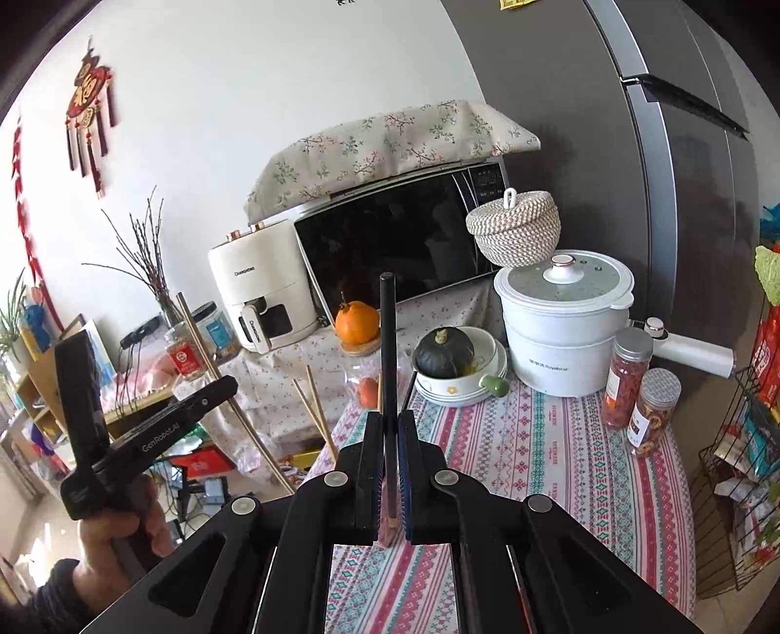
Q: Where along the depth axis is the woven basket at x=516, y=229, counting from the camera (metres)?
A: Somewhere near 0.413 metres.
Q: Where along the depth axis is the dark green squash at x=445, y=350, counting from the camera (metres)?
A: Somewhere near 0.481 metres.
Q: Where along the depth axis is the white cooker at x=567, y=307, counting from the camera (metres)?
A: Somewhere near 0.335 metres.
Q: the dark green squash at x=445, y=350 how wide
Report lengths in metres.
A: 0.102 metres
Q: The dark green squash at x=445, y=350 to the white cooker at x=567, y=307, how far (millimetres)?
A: Close to 208 millimetres.
